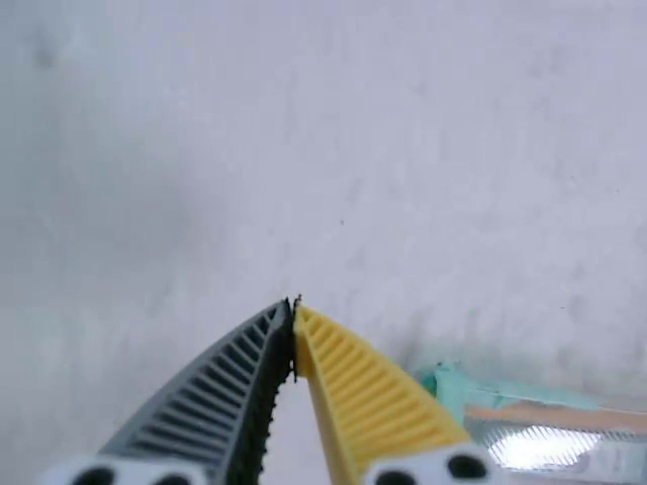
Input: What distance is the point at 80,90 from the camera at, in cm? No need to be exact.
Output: 18 cm, roughly.
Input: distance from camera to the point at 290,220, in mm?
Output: It's roughly 183 mm from the lens.
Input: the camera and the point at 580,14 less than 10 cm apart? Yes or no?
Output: No
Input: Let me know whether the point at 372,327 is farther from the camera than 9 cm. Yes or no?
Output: Yes
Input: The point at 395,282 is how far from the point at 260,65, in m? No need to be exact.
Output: Roughly 0.10 m.
